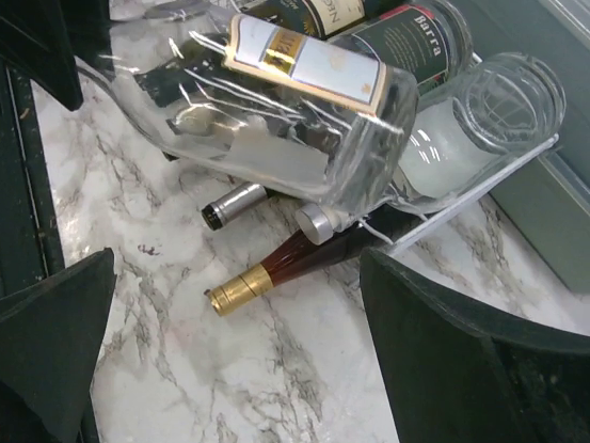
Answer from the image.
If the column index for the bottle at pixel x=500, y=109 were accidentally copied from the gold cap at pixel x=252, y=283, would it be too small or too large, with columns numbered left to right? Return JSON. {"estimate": "too small"}
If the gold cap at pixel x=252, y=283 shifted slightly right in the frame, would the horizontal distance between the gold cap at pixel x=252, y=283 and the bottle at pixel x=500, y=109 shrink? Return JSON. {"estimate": "yes"}
